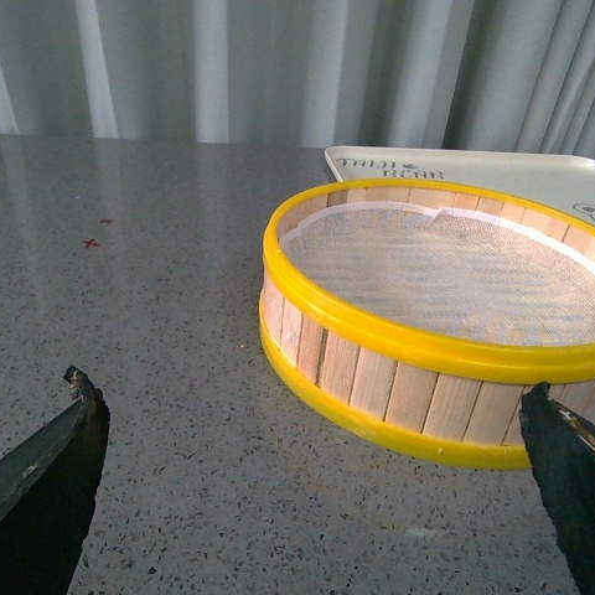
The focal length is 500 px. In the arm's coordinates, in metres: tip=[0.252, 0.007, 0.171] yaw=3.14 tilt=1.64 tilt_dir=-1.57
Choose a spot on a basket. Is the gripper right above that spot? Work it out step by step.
Basket: at (453, 311)
Where the gripper would land: below the image
Gap right in the image ≈ 0.106 m
Gap up in the image ≈ 0.182 m
Image right, in the arm's axes = (cos(yaw), sin(yaw)) = (cos(3.14), sin(3.14)) = (-1.000, 0.002)
Image up, in the arm's axes = (-sin(yaw), cos(yaw)) = (-0.002, -1.000)
Move = gap right × image right + gap up × image up = 0.106 × (-1.000, 0.002) + 0.182 × (-0.002, -1.000) = (-0.106, -0.182) m
New position = tip + move = (0.252, 0.007) + (-0.106, -0.182) = (0.146, -0.175) m
Length of the move = √((-0.106)² + (-0.182)²) = 0.211 m
Lined up (within 0.02 m)? 0.211 ≥ 0.02, so no
